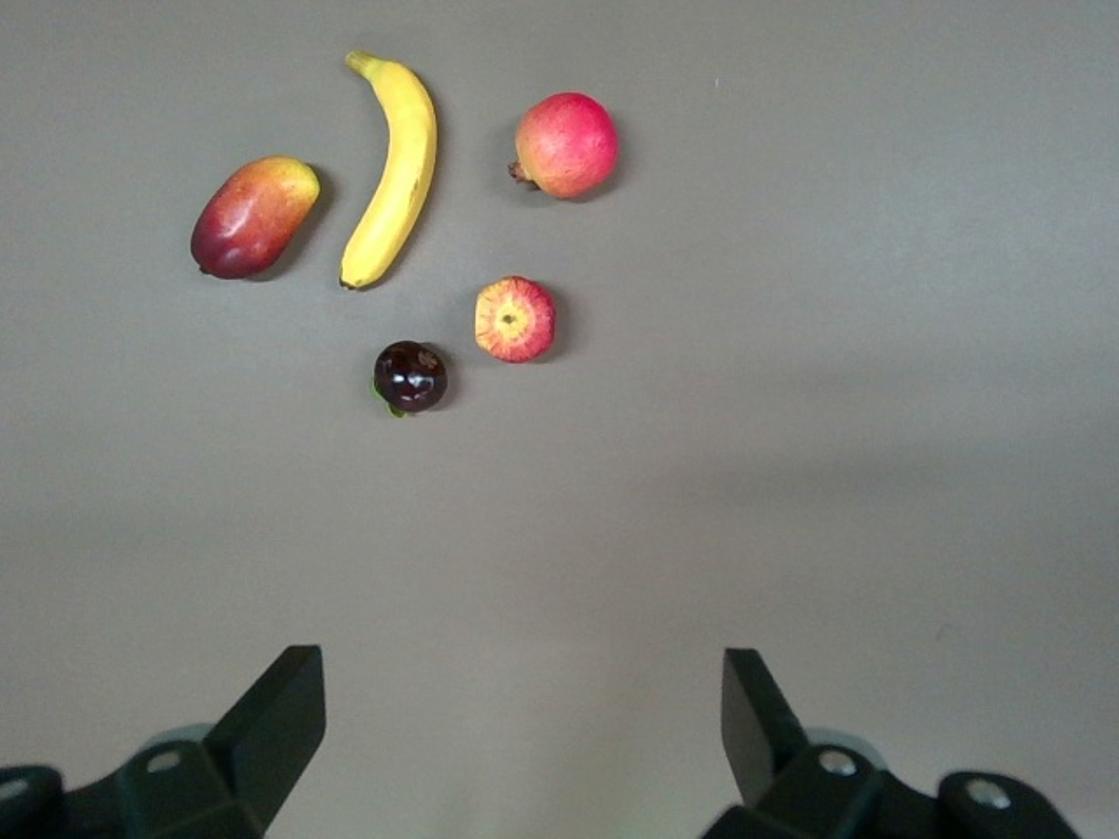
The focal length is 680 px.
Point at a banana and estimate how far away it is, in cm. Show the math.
Position in the image: (382, 231)
Endpoints: (386, 271), (393, 61)
Span in the image = sqrt((393 - 386)**2 + (271 - 61)**2) = 210 px
Real span ~ 16.5 cm
Depth = focal length * real span / span in the image = 680 * 16.5 / 210 = 53.4 cm
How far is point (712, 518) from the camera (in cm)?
61.3
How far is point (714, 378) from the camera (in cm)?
59.3
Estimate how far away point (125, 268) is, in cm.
59.7
